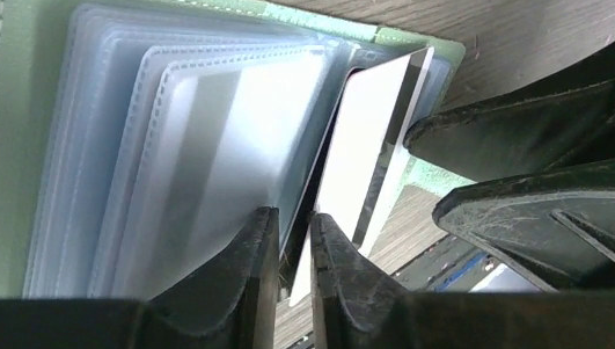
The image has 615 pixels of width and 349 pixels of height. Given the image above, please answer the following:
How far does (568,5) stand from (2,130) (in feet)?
0.792

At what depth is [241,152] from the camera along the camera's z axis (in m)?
0.123

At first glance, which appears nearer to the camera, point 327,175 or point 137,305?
point 137,305

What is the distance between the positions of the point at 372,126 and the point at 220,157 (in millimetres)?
65

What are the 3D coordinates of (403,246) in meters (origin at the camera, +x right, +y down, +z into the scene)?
(0.050, 0.037, 0.263)

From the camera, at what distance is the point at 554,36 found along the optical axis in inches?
9.59

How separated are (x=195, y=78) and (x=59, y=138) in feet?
0.095

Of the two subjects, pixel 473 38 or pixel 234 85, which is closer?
pixel 234 85

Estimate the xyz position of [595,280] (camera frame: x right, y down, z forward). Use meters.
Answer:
(0.104, 0.038, 0.182)

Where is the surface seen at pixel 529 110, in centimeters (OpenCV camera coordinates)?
(8.0, -2.3, 18.0)

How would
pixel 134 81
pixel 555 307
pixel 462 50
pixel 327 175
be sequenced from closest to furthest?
pixel 555 307, pixel 134 81, pixel 327 175, pixel 462 50

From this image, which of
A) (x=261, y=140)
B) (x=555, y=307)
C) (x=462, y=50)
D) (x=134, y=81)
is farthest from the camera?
(x=462, y=50)

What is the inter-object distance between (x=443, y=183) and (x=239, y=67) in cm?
14.6

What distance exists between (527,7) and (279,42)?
0.140 metres

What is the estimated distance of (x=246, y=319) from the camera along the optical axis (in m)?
0.078

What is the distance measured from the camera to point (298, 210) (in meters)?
0.163

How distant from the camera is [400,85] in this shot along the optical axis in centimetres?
16.5

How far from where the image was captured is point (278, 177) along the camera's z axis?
14.3 cm

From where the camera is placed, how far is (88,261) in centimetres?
11.5

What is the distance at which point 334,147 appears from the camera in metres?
0.154

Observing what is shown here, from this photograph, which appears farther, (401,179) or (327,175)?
(401,179)

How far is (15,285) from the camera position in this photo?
111mm
